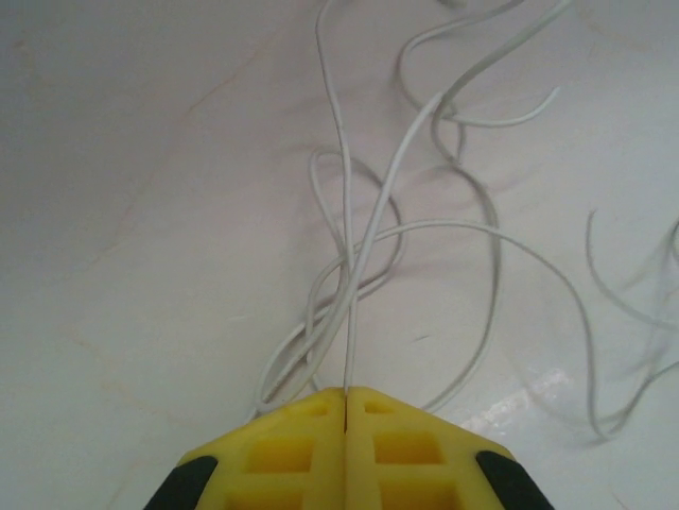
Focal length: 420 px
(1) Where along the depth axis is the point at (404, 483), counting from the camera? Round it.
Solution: 6 centimeters
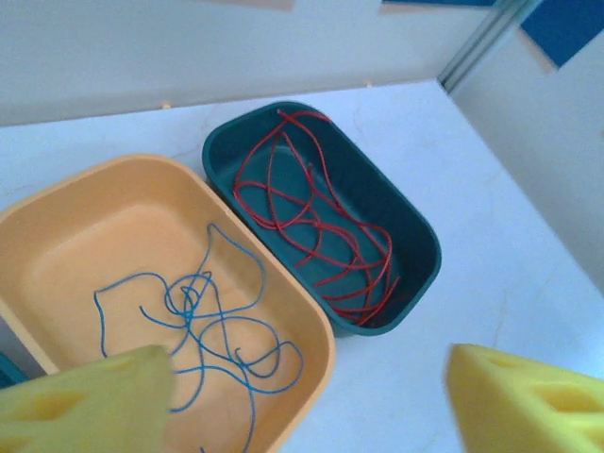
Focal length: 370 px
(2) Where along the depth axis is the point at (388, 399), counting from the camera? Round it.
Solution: 35 centimeters
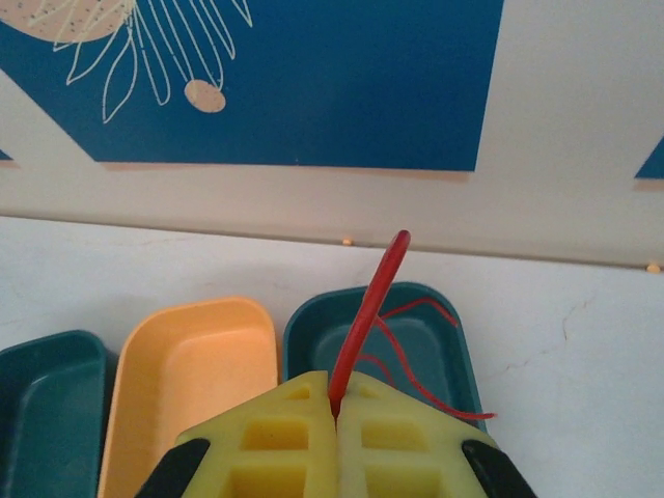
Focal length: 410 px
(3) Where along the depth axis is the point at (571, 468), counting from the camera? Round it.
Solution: 35 centimeters
